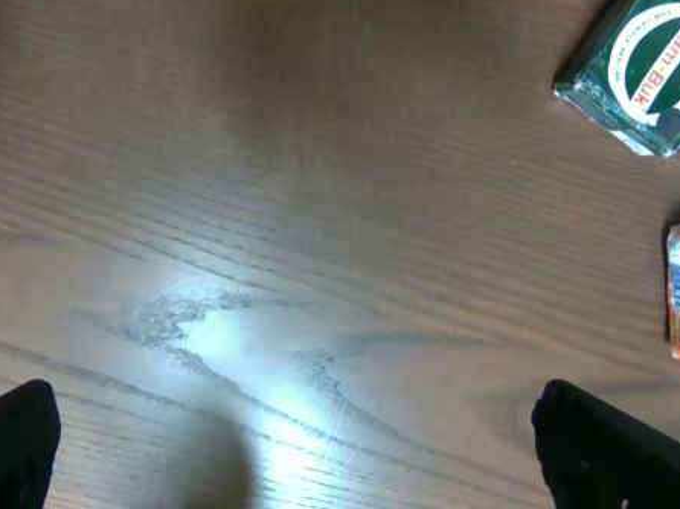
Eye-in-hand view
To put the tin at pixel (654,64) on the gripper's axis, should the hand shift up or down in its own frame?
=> Up.
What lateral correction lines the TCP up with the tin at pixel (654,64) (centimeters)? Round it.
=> 17 cm to the right.
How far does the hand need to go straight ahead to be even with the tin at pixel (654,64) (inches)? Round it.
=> About 7 in.
